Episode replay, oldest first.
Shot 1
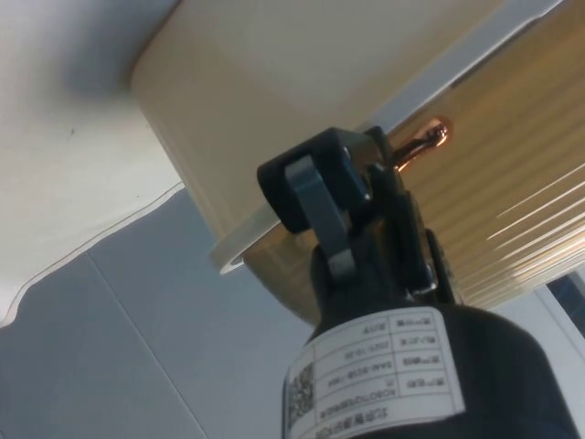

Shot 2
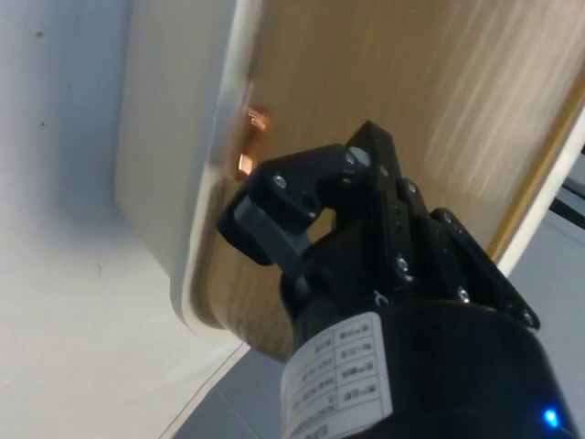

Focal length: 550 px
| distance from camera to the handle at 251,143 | 29.7 cm |
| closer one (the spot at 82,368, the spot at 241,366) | the spot at 82,368 |
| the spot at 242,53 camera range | 27.5 cm |
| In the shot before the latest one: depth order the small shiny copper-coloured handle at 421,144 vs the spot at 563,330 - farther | the spot at 563,330 |
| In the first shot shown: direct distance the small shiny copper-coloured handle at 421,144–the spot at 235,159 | 10.7 cm |
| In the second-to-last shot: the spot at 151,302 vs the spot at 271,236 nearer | the spot at 271,236 |
